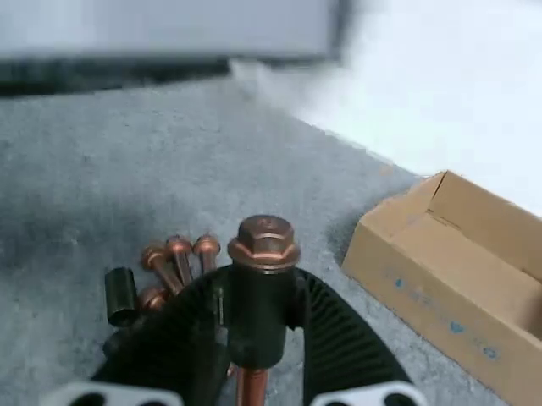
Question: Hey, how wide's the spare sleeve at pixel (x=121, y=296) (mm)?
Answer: The real width of the spare sleeve at pixel (x=121, y=296) is roughly 17 mm.

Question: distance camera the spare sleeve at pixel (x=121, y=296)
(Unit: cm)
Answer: The distance between the lens and the spare sleeve at pixel (x=121, y=296) is 23 cm.

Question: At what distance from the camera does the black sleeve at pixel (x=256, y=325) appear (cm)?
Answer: The z-distance from the camera to the black sleeve at pixel (x=256, y=325) is 11 cm.

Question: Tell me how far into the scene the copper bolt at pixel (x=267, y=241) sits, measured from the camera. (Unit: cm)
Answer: The distance between the lens and the copper bolt at pixel (x=267, y=241) is 10 cm.

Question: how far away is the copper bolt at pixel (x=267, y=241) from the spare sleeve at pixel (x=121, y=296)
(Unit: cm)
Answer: distance from the spare sleeve at pixel (x=121, y=296) to the copper bolt at pixel (x=267, y=241) is roughly 17 cm

